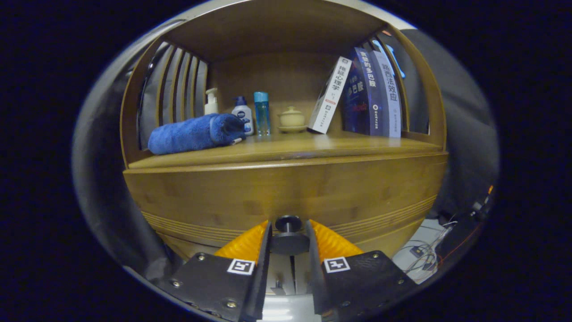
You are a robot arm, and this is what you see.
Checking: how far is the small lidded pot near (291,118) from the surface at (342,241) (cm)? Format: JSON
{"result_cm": 32.7}
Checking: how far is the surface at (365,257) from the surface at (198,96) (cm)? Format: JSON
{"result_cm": 55.8}
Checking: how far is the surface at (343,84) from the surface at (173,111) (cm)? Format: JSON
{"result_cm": 40.8}
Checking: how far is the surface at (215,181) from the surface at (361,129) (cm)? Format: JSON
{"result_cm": 32.5}
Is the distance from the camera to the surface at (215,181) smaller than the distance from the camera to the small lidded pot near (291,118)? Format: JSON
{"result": true}
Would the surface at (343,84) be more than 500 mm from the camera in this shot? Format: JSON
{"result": false}
